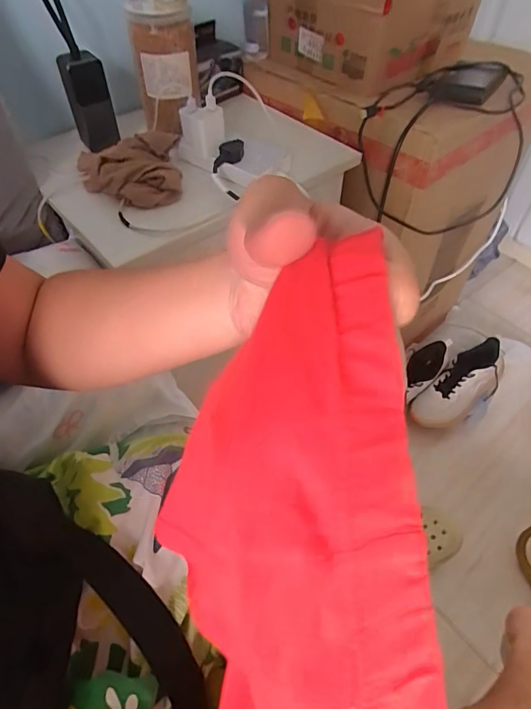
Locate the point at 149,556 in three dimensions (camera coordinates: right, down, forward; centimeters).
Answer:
(-9.6, 16.7, 36.6)

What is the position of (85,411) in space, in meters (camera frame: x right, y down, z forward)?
(-0.204, 0.064, 0.500)

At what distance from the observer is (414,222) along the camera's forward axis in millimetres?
780

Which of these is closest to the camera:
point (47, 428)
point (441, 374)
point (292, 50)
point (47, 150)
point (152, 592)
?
point (152, 592)

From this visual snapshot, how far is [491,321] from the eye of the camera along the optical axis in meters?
1.342

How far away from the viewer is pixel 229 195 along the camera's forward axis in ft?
2.074

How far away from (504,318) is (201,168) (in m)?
1.053

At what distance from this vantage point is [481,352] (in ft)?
3.402

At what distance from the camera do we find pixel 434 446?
1.036 m

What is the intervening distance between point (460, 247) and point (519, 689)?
2.574 feet

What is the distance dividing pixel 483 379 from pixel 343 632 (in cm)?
105.0

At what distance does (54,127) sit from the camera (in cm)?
72.1

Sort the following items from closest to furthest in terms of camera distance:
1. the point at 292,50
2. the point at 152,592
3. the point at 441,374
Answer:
the point at 152,592 → the point at 292,50 → the point at 441,374

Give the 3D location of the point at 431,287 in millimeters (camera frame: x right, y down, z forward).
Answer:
(385, -155, 1035)

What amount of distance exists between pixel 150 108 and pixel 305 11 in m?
0.304

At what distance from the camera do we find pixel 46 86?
0.682 metres

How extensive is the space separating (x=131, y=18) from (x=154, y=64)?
0.204 feet

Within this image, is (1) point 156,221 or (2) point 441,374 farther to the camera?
(2) point 441,374

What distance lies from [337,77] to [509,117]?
294mm

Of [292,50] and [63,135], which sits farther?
[292,50]

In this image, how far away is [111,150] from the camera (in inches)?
25.23

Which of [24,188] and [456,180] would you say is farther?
[456,180]

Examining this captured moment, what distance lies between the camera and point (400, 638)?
0.110 metres
